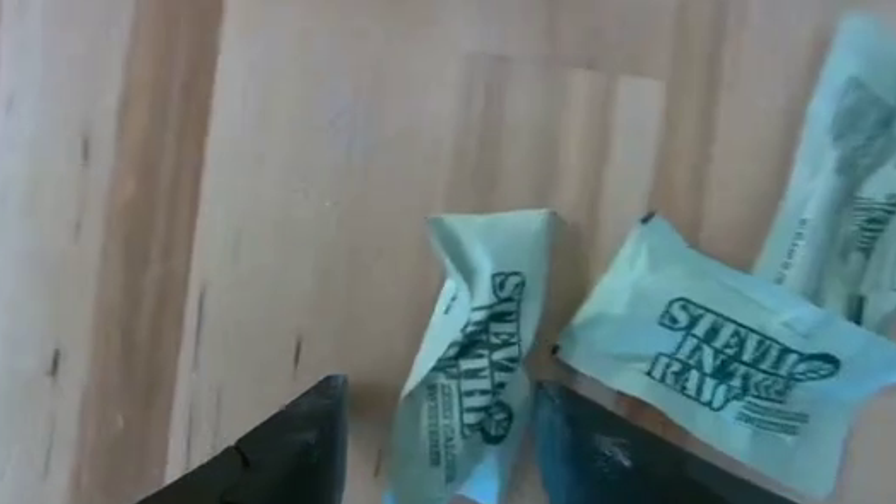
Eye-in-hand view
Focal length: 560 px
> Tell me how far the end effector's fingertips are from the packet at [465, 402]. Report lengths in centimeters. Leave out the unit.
0.8
